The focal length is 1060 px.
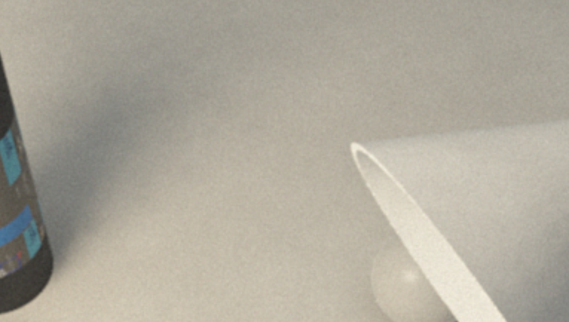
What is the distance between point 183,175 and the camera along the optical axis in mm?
772

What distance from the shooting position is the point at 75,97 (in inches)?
32.37

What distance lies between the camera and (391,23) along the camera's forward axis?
0.89m

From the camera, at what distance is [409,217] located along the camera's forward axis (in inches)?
17.85

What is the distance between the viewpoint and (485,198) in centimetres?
34.9

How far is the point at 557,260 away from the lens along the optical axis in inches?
13.55
